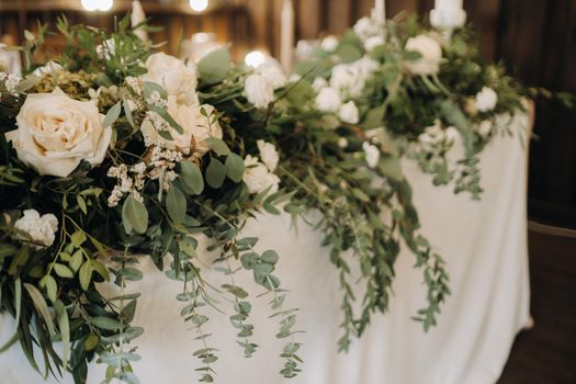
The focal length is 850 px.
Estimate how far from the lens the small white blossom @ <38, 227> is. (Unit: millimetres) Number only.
826
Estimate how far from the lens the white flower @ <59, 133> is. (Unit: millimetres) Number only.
848
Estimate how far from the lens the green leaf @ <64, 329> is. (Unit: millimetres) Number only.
827
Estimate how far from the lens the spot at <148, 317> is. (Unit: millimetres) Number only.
999
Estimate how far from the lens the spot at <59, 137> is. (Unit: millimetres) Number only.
849
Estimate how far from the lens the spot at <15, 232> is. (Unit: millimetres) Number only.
811
